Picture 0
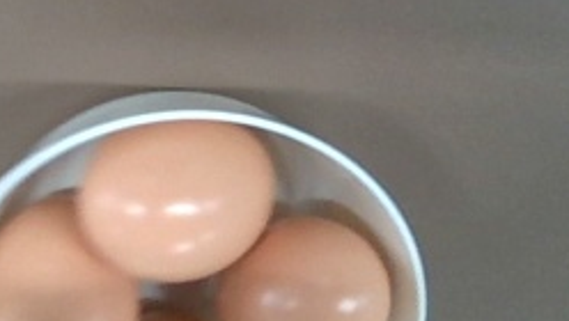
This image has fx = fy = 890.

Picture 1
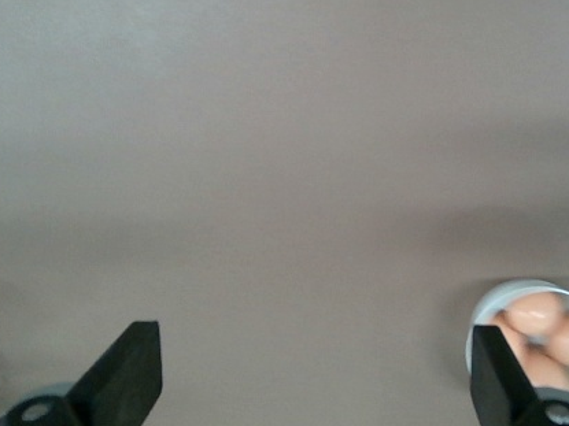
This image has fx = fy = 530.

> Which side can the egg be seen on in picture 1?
right
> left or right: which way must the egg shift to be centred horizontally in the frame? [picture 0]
right
